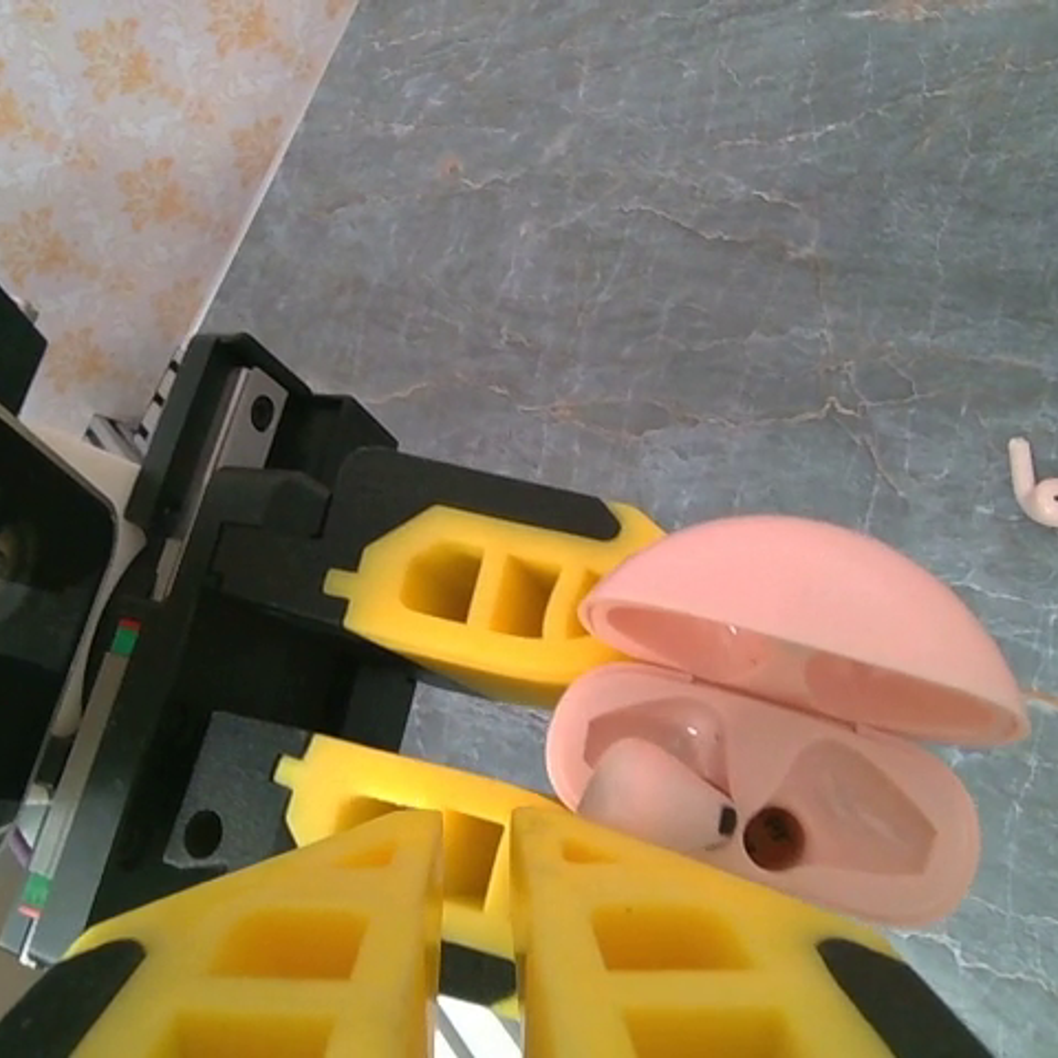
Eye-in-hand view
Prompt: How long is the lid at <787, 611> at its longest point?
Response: I make the lid at <787, 611> about 0.040m.

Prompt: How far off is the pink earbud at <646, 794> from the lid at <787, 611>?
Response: 0.027m or so.

